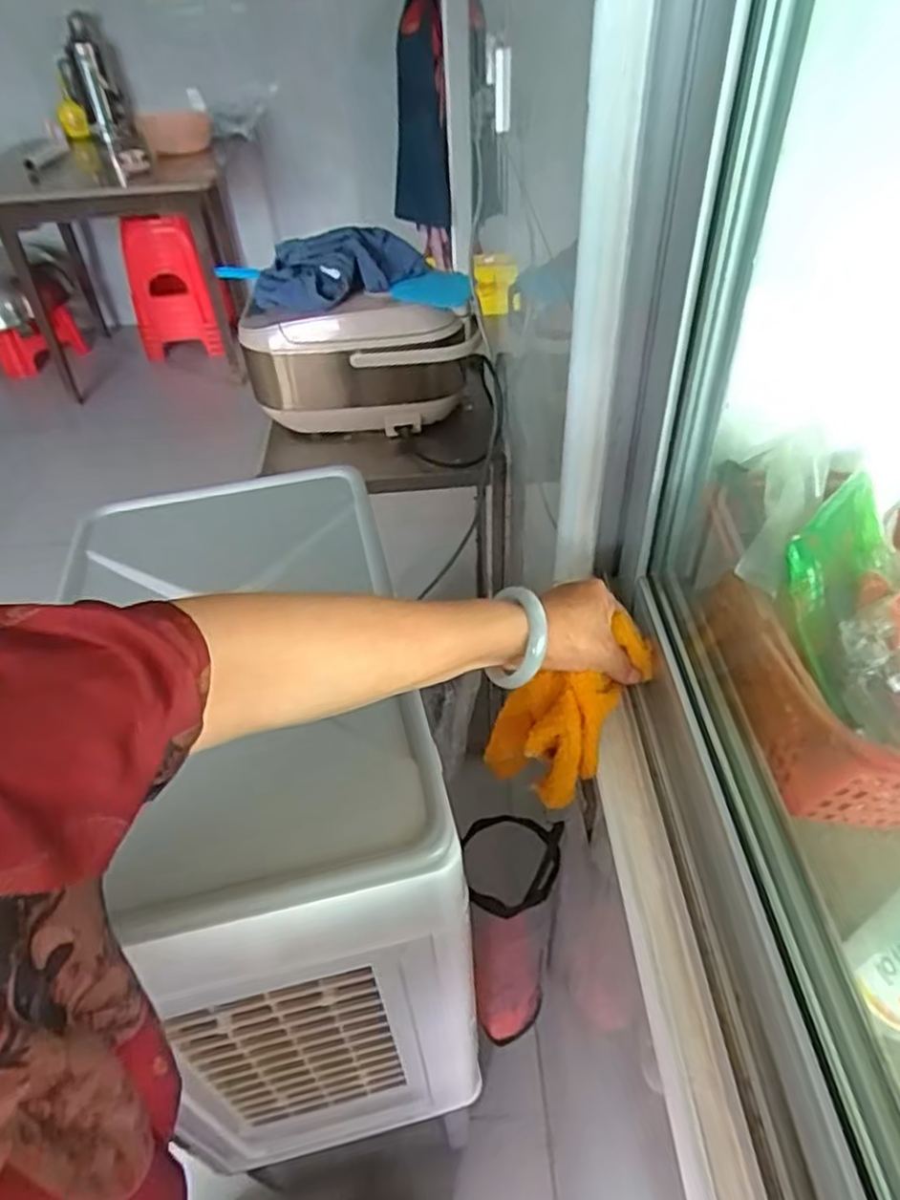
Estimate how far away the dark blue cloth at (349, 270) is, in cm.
110.8
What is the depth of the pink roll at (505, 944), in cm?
79.8
